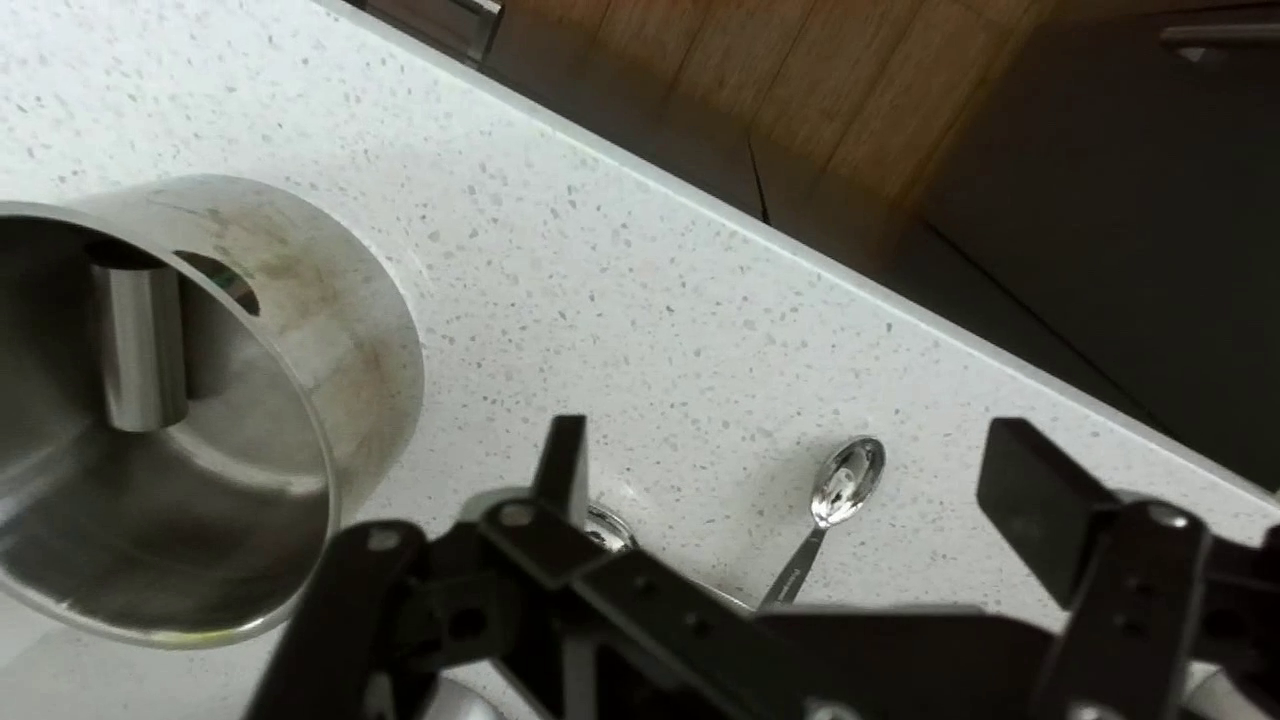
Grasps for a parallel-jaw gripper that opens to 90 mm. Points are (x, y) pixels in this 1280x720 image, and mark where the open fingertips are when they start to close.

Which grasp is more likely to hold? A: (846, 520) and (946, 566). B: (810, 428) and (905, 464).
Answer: B

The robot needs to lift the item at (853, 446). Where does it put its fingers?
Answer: [[777, 490], [862, 525]]

